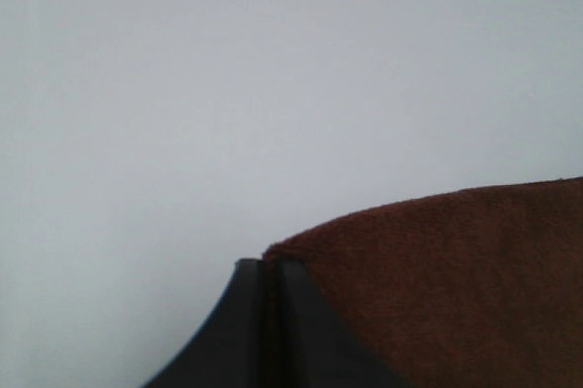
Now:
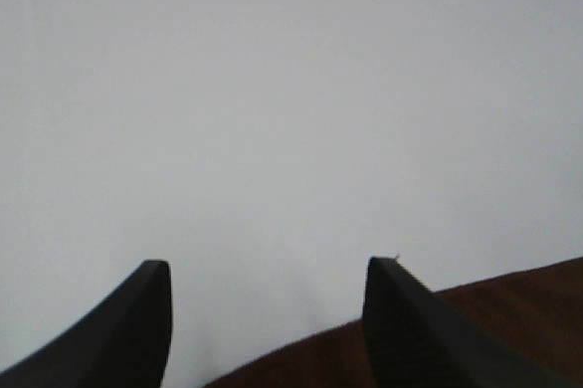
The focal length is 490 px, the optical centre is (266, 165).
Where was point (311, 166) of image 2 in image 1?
[316, 144]
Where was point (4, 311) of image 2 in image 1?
[4, 281]
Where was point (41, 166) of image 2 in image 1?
[42, 138]
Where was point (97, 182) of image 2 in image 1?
[99, 155]
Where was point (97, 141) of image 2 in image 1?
[99, 114]
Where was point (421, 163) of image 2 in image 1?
[427, 143]
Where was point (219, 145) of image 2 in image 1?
[222, 121]
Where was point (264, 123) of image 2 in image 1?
[268, 100]
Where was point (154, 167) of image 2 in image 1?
[157, 141]
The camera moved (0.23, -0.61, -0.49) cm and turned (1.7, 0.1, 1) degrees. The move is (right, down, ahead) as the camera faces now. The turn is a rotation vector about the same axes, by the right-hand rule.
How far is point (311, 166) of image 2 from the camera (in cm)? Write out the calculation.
Match in image 1: (316, 144)
Lens distortion: small
Corrected for the turn = (316, 144) rotated by (-1.7, -0.1, -1) degrees = (315, 158)
Parallax in y = 158 - 166 = -8 px, too small to triangulate
Depth ≈ 34.6 cm
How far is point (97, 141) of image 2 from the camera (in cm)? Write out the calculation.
Match in image 1: (99, 114)
Lens distortion: small
Corrected for the turn = (99, 114) rotated by (-1.7, -0.1, -1) degrees = (98, 132)
Parallax in y = 132 - 141 = -9 px, too small to triangulate
Depth ≈ 34.9 cm
